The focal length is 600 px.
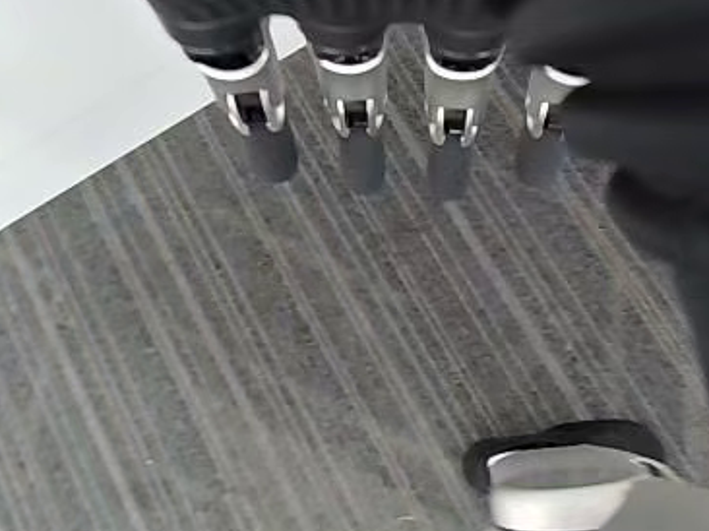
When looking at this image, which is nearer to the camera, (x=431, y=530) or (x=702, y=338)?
(x=702, y=338)

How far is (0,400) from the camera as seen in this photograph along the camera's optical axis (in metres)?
0.800

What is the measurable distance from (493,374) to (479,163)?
9.38 inches

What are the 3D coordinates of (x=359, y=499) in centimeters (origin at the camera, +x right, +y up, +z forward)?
(0.6, -25.4, 65.4)

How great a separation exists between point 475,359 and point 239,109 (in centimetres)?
51.7

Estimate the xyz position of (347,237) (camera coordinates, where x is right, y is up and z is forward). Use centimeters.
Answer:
(-0.6, 3.2, 70.5)

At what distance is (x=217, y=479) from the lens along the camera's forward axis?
27.73 inches

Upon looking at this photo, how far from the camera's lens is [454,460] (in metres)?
0.630

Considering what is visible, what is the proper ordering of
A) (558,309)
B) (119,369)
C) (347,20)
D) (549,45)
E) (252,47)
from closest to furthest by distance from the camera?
(549,45) → (347,20) → (252,47) → (558,309) → (119,369)

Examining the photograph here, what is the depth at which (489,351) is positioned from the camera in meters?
0.636

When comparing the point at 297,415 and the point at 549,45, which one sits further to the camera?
the point at 297,415

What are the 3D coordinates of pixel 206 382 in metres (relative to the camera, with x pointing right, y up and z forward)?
(-0.166, -0.136, 0.727)

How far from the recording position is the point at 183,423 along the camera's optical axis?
72.7 centimetres

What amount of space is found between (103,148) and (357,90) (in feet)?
2.214

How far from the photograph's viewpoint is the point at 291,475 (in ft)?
2.233

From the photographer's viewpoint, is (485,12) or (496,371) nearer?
(485,12)

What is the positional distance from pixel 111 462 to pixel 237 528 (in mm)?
170

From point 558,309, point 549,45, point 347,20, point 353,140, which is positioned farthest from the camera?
point 558,309

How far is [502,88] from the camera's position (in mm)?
679

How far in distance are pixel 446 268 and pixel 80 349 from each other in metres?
0.448

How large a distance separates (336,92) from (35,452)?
29.17 inches

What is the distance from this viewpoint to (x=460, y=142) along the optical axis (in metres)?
0.210

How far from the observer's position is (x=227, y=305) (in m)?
0.735
